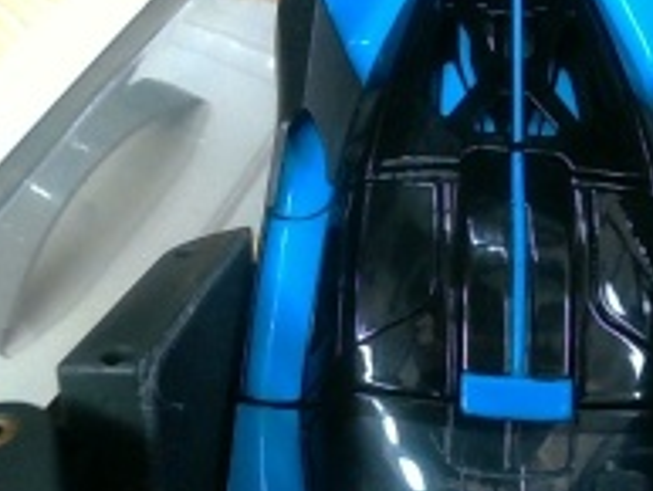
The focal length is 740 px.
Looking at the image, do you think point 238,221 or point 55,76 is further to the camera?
point 55,76

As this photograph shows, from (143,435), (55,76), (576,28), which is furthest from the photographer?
(55,76)

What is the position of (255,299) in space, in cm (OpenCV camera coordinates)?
(-0.8, 0.7, 9.1)

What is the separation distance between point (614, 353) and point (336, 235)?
3.6 centimetres

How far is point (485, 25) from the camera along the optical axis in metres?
0.096

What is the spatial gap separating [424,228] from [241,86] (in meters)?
0.250

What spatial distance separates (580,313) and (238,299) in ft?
0.134

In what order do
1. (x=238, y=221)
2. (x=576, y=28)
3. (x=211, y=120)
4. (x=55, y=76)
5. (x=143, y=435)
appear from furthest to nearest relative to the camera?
(x=55, y=76), (x=211, y=120), (x=238, y=221), (x=576, y=28), (x=143, y=435)

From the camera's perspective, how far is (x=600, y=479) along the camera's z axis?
80 mm

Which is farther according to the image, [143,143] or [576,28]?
[143,143]

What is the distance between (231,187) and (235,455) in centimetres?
22.6

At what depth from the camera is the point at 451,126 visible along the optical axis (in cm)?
9.4

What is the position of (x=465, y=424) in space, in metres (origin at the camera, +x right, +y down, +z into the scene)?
(0.016, 0.021, 0.084)

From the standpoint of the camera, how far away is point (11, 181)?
0.538 feet

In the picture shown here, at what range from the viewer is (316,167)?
3.67 inches

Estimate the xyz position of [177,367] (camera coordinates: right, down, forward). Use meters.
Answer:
(-0.014, 0.012, 0.073)

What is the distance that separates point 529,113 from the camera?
0.092m

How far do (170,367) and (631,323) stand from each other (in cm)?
5.2

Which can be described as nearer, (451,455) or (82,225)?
(451,455)

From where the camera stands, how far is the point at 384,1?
97mm

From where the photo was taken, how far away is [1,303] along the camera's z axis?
0.923ft

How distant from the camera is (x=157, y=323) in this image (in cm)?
7.5
